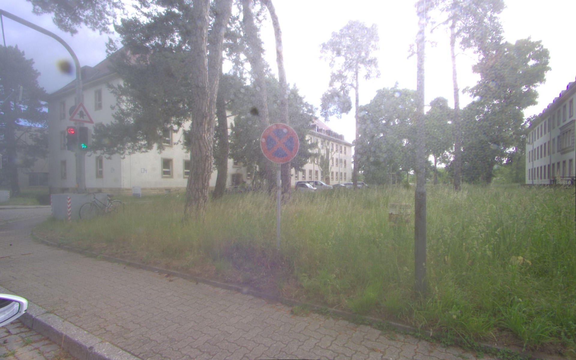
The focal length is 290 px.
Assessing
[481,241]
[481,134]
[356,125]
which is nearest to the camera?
[481,241]

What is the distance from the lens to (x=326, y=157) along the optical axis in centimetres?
7066

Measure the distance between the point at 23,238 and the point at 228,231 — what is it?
6535mm

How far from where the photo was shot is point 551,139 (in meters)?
44.2

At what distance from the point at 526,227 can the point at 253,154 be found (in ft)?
92.1

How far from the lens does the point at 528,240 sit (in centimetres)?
412

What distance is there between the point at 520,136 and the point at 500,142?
3206 mm

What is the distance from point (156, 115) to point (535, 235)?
9.67 metres

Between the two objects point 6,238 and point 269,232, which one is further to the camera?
point 6,238

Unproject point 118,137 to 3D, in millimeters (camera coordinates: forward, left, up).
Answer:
(15715, 9061, 2483)

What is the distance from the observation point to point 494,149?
41.4 meters

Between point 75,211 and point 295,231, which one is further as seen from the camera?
point 75,211

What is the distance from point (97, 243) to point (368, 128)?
45.6 meters

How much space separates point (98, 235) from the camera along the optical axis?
277 inches

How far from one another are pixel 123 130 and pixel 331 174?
2433 inches

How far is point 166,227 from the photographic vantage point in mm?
6020

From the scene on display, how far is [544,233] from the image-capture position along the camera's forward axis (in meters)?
3.96

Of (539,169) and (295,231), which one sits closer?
(295,231)

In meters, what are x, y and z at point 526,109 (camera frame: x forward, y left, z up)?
(39.62, -32.00, 9.87)

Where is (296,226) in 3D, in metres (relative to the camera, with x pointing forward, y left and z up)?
(5.05, -0.14, -0.68)

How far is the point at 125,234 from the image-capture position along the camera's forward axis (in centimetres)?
645

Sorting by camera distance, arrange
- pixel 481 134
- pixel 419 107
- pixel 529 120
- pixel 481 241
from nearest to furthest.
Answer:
pixel 419 107
pixel 481 241
pixel 529 120
pixel 481 134

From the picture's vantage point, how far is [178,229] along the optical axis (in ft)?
19.7
